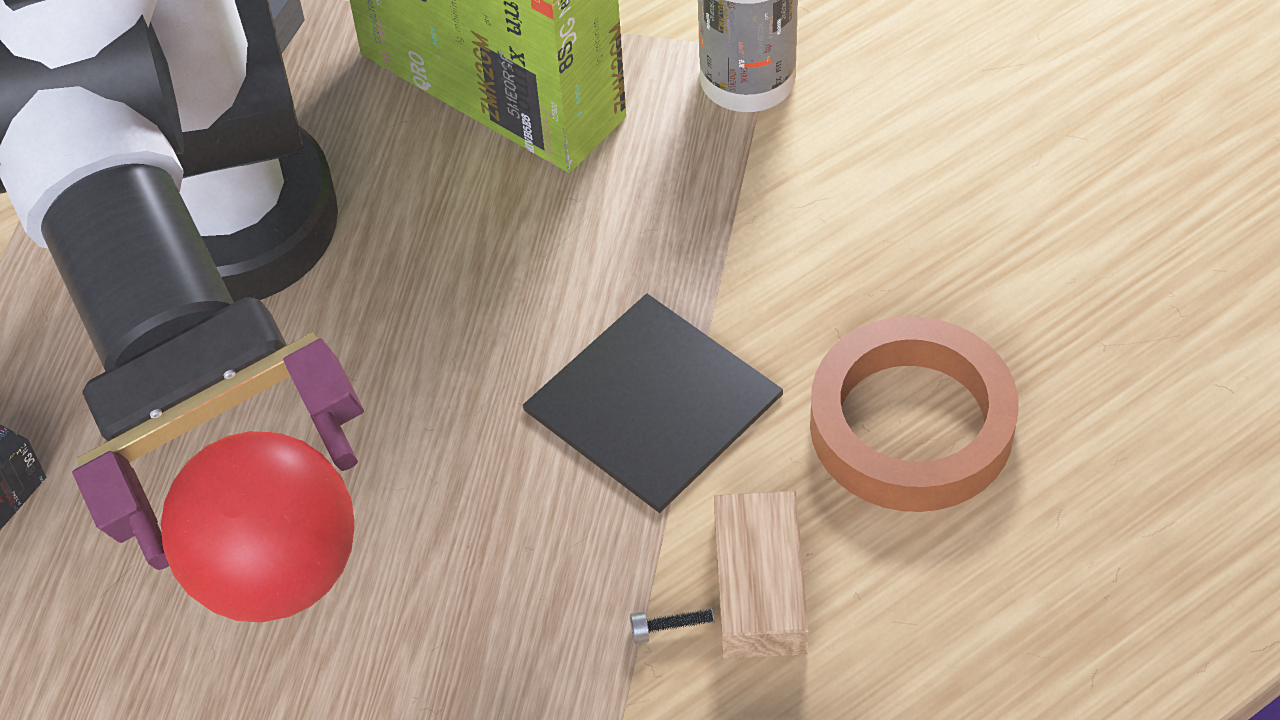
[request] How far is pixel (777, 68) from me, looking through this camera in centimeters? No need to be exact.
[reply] 125
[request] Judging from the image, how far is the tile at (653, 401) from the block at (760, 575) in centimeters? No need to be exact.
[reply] 13
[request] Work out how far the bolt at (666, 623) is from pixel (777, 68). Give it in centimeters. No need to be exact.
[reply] 35
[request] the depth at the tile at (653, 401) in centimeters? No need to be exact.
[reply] 115
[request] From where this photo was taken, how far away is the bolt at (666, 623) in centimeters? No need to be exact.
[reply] 107
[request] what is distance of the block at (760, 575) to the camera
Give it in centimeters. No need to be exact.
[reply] 107
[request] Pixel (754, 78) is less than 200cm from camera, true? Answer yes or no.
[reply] Yes
